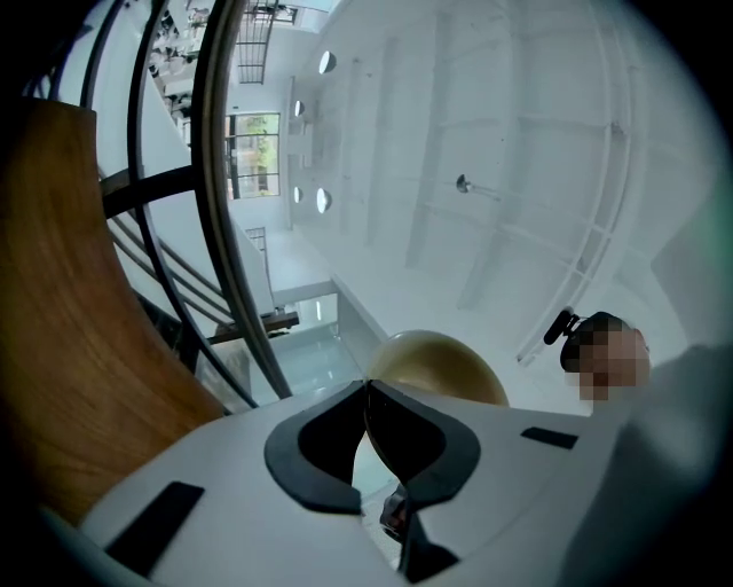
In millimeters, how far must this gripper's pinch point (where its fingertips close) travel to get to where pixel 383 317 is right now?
2284

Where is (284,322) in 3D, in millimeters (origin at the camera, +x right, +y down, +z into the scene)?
(-1085, 400, 2216)

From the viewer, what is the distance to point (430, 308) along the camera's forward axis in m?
2.584

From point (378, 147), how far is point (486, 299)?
4.117m

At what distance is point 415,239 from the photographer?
331.5cm

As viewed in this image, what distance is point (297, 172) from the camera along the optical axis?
5449mm

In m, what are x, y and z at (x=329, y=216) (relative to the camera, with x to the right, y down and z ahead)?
(-1.168, -2.622, 5.459)

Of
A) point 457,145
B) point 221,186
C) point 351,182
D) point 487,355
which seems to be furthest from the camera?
point 351,182

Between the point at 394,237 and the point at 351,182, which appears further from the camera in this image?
the point at 351,182

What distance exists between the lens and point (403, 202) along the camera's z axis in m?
3.327

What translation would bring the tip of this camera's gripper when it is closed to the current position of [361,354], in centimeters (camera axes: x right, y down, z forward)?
(-6.5, 132.6, 362.7)

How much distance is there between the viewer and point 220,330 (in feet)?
6.082

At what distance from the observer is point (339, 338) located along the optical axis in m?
4.508

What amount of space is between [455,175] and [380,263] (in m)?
2.249

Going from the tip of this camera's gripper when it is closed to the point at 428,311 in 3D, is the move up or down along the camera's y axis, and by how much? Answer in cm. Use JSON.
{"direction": "down", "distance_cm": 21.8}

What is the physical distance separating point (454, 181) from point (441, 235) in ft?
3.084

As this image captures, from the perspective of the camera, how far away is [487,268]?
2216mm

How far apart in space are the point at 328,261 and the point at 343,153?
362.4cm

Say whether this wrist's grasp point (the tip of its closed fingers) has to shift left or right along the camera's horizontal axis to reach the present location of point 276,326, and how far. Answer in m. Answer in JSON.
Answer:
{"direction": "left", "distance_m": 1.197}

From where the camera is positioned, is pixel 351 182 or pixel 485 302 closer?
pixel 485 302

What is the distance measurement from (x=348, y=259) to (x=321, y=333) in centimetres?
200.2

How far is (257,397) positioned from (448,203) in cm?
517.5

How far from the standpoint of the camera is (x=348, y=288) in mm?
2916

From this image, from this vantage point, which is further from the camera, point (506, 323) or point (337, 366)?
point (337, 366)

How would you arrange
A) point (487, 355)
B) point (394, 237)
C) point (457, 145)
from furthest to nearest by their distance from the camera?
1. point (394, 237)
2. point (457, 145)
3. point (487, 355)

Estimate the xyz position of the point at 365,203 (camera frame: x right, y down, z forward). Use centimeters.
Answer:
(5.4, -239.1, 424.8)

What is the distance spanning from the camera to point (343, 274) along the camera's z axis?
3286 mm
